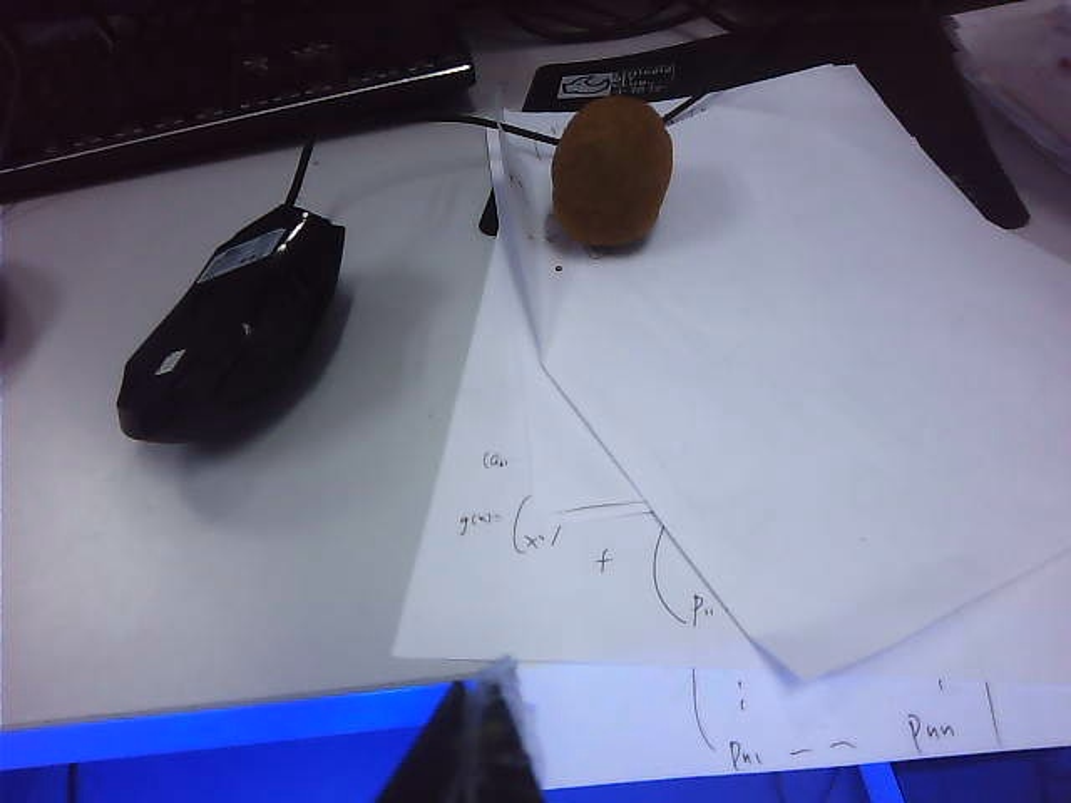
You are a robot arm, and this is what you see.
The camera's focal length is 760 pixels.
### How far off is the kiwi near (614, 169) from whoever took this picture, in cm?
31.4

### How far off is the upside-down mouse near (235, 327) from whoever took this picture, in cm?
26.0

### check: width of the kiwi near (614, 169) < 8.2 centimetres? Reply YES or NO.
YES

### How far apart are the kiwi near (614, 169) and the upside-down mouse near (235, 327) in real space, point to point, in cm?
16.1

